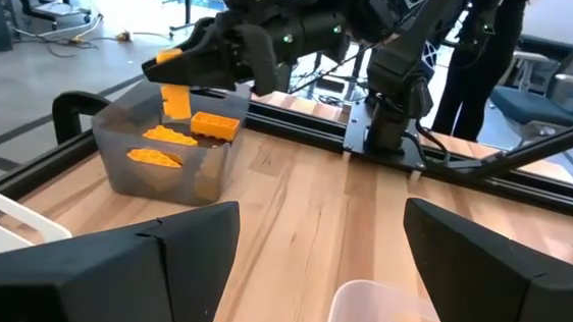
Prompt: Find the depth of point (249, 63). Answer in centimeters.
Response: Depth: 29.6 cm.

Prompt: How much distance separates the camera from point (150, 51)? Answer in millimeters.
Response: That's 3339 mm.

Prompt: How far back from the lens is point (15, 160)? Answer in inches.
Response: Somewhere near 65.6 in.

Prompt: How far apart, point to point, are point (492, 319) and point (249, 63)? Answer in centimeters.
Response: approx 27.0 cm

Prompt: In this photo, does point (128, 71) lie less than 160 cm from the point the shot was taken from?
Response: No

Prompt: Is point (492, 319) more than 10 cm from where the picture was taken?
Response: No

